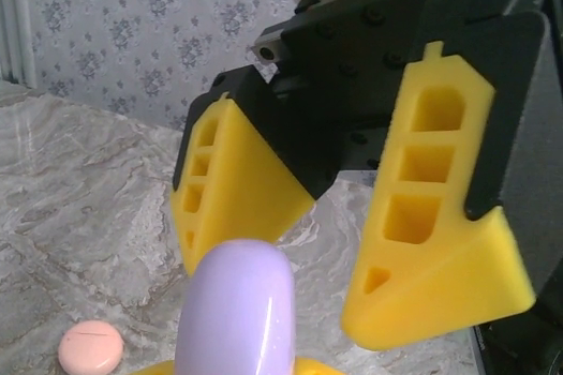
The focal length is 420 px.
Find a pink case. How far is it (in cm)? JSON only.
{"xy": [89, 349], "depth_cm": 32.6}
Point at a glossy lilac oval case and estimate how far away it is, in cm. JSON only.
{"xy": [236, 335], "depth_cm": 6.5}
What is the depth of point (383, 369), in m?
0.388
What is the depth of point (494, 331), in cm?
42.9
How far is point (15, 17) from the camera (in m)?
0.677
